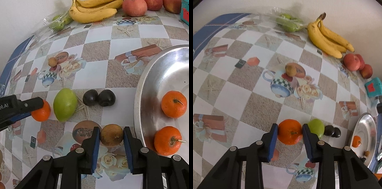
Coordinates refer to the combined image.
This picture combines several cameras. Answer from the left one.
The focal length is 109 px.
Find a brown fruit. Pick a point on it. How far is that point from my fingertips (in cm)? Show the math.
Where the fingertips would meet: pixel (111, 132), depth ≈ 12.9 cm
Brown fruit: pixel (111, 135), depth ≈ 10.8 cm
Ahead = object depth - fingertip depth = 10.8 - 12.9 = -2.1 cm
Right of the fingertips ≈ 0.0 cm
Down from the fingertips ≈ -0.3 cm
Distance = √(ahead² + right² + down²) = √((-2.1)² + 0.0² + (-0.3)²) = 2.1 cm
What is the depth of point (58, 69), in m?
0.23
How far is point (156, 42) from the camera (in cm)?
18.7
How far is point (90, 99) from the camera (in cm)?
15.6
